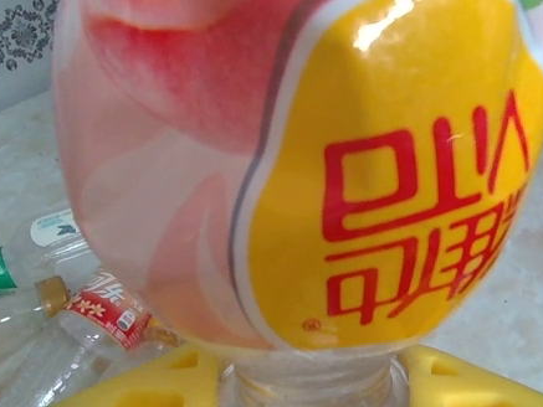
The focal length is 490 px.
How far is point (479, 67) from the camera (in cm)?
4.9
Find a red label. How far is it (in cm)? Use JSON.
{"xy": [102, 300], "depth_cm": 34.9}
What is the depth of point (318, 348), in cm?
6.1
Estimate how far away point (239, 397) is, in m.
0.072
